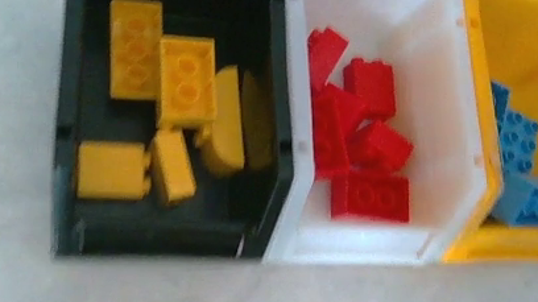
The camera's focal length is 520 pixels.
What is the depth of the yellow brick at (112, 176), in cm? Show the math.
Actual span ≈ 3.3 cm
Edge pixels: (112, 198), (114, 142)
Span in the image = √((114 − 112)² + (198 − 142)²) = 56 px
Depth = focal length × actual span / span in the image = 520 × 3.3 / 56 = 30.6 cm
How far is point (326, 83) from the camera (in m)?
0.339
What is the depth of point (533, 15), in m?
0.359
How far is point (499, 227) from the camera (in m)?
0.336
